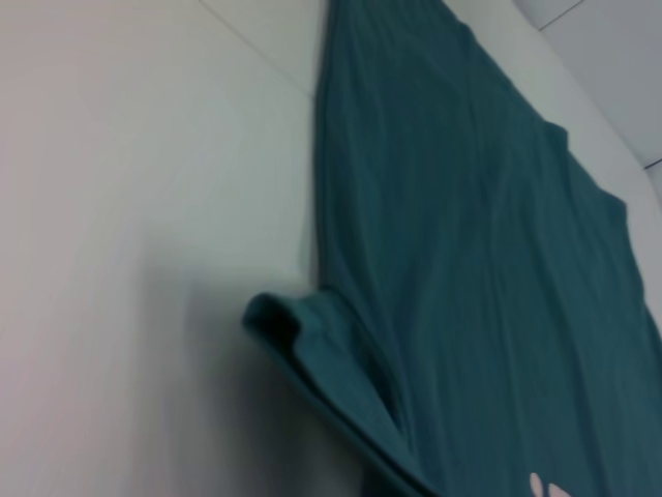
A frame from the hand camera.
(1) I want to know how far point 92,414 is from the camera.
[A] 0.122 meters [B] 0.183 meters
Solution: B
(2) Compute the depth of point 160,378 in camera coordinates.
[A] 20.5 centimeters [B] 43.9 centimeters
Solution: A
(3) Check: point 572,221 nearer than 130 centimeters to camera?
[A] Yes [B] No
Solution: A
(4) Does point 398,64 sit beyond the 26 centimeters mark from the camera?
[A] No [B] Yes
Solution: B
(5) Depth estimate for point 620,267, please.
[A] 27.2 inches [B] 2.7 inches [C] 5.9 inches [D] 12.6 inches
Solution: A
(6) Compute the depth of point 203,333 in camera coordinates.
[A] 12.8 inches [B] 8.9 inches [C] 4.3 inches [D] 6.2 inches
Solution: B
